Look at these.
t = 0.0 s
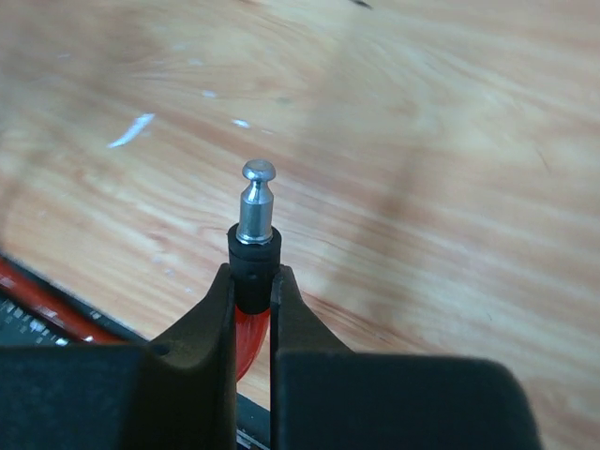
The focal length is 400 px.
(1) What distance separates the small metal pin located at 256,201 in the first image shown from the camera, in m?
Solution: 0.111
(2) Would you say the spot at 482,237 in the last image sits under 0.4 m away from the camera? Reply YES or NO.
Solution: YES
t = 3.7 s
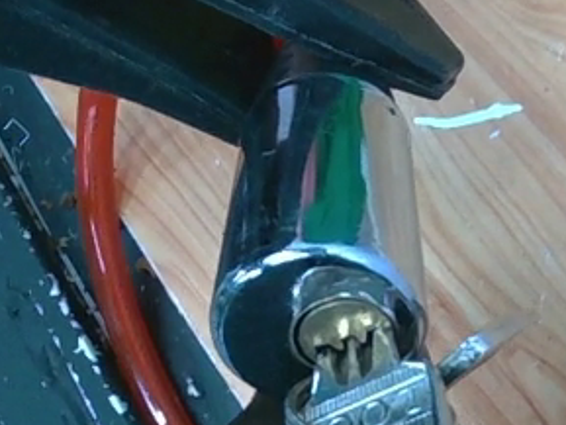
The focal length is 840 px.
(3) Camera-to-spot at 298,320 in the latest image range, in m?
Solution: 0.096
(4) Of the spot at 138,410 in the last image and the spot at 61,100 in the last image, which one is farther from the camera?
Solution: spot at 61,100 in the last image
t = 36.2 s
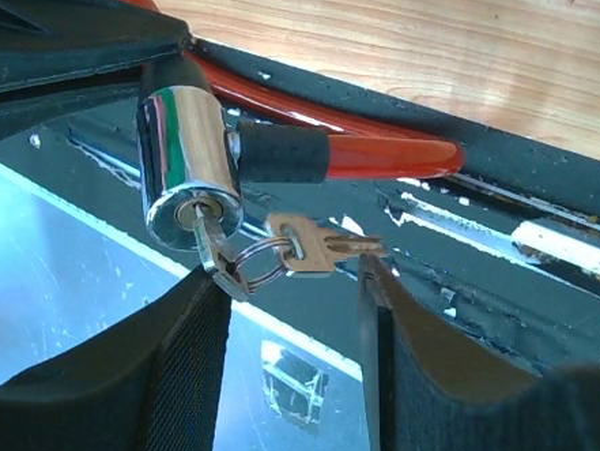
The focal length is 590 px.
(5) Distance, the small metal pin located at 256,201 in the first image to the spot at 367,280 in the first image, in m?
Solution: 0.105
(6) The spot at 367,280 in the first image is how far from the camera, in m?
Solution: 0.200
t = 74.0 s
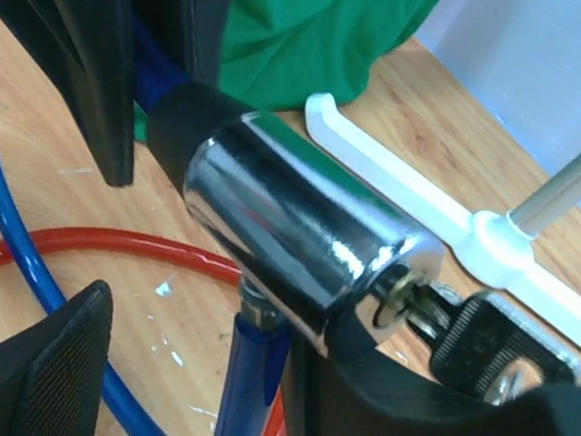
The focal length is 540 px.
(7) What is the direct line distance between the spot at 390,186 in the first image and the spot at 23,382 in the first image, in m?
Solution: 0.181
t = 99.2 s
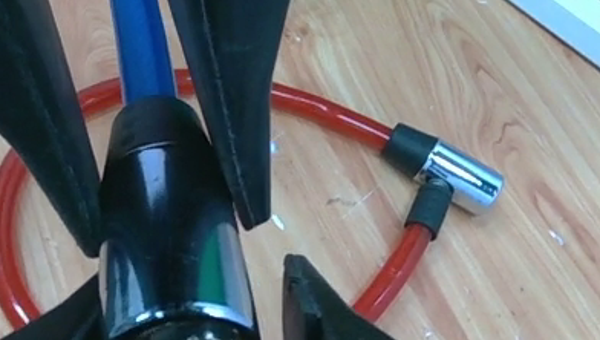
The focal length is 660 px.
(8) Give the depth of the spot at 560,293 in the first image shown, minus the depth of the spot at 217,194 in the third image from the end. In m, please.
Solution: 0.039
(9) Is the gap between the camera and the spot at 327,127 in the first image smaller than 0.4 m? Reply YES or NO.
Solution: YES
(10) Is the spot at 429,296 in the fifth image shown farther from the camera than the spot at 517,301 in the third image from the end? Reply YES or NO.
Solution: YES
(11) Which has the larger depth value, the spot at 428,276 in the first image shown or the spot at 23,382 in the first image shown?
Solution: spot at 428,276 in the first image shown
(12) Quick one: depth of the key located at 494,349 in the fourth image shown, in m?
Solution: 0.079
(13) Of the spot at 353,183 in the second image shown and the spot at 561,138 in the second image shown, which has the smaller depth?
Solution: spot at 353,183 in the second image shown
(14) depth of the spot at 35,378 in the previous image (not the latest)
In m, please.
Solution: 0.079
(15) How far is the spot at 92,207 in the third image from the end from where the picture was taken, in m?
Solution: 0.415
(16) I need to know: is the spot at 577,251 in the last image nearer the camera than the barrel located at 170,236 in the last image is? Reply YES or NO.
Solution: NO
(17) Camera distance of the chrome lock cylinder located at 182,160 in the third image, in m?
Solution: 0.143
